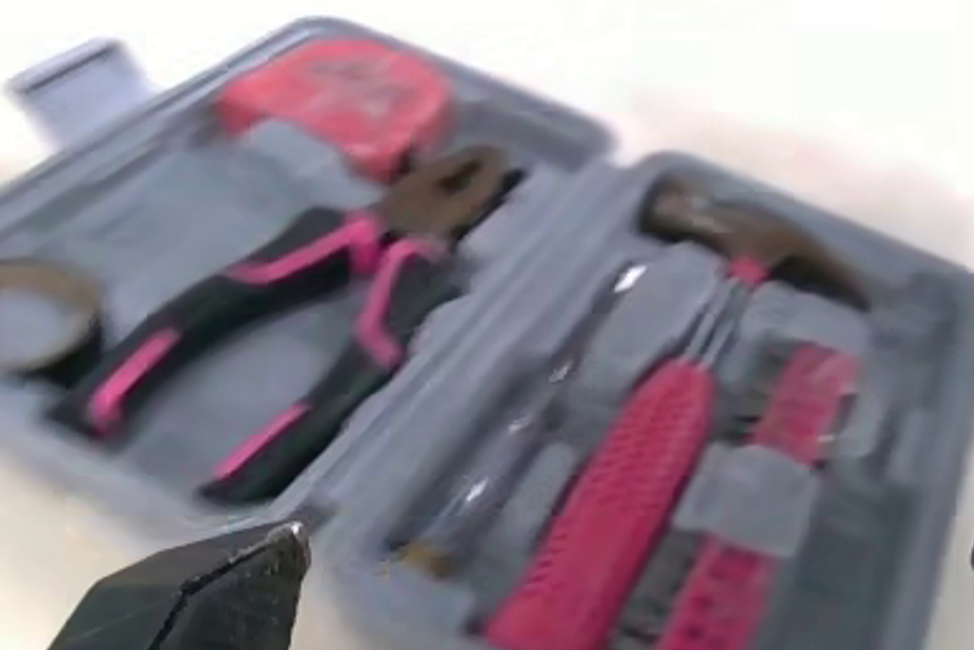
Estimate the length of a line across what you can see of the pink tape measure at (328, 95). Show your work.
True size ≈ 6.1 cm
Endpoints: (254, 71), (442, 132)
Size in the image = sqrt((442 - 254)^2 + (132 - 71)^2) = 198 px
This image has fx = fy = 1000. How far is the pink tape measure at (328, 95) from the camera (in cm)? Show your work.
Distance = focal length * true size / size in the image = 1000 * 6.1 / 198 = 30.8 cm
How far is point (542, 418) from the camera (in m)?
0.243
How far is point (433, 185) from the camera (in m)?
0.289
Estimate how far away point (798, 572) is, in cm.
22.6
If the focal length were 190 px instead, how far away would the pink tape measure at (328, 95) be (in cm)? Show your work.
Distance = focal length * true size / size in the image = 190 * 6.1 / 198 = 5.9 cm
